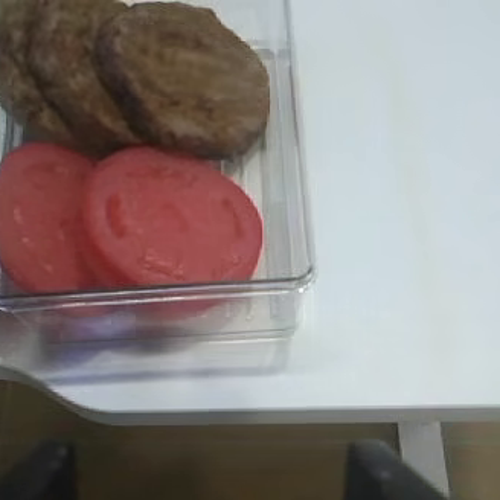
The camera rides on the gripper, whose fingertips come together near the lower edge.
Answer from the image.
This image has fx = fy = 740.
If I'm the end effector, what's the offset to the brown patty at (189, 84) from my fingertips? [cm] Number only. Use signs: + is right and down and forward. (-0.9, -5.2, 27.1)
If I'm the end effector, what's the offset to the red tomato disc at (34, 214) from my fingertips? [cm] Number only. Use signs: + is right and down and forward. (-7.4, -0.2, 21.1)
